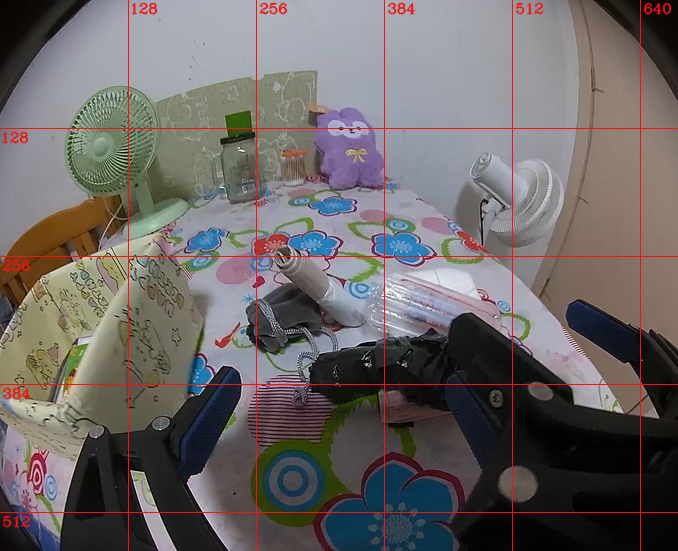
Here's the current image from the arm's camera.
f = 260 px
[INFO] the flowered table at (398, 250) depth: 315 millimetres
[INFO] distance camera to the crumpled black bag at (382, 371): 142 millimetres
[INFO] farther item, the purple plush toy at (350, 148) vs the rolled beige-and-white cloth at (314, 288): the purple plush toy
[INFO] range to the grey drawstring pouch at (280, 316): 182 millimetres
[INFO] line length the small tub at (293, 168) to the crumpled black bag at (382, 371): 517 millimetres
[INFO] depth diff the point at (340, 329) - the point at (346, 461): 84 millimetres
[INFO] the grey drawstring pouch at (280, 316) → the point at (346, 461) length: 108 millimetres
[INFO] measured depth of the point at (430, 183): 703 millimetres
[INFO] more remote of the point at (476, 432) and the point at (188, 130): the point at (188, 130)
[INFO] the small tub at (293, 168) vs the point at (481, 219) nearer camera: the small tub at (293, 168)
